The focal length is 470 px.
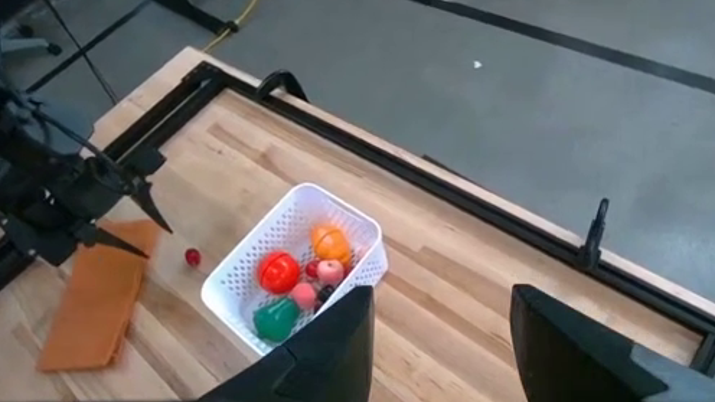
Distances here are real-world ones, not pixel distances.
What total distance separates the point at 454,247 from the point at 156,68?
244.9 cm

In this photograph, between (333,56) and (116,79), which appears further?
(116,79)

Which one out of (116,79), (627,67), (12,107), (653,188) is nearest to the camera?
(12,107)

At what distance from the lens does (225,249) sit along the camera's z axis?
0.699 meters

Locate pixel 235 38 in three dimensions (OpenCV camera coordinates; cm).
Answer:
(-63.5, -85.9, 259.5)

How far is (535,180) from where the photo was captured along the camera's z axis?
1641 mm

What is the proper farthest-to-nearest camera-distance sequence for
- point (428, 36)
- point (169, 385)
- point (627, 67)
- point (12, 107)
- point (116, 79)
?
point (116, 79)
point (428, 36)
point (627, 67)
point (169, 385)
point (12, 107)

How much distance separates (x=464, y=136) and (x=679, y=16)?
1097 mm

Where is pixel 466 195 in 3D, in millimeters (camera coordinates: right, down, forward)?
(150, -8, 631)

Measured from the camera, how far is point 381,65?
2185 millimetres

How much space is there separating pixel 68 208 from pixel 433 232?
0.456m

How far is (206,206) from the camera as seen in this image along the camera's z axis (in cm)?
75.7

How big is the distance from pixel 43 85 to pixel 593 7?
2902 mm

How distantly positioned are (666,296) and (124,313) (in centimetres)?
69.4

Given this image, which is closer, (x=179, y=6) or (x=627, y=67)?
(x=627, y=67)

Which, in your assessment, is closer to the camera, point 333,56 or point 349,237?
point 349,237

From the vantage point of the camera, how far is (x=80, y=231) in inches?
24.40

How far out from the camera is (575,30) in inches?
79.00

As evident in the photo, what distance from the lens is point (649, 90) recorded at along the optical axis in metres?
1.735

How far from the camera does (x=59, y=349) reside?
66.9 cm

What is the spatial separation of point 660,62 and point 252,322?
193.7 centimetres

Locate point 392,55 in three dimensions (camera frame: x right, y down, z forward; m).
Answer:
(0.171, -0.676, 2.209)

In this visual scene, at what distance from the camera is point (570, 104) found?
179.2 centimetres
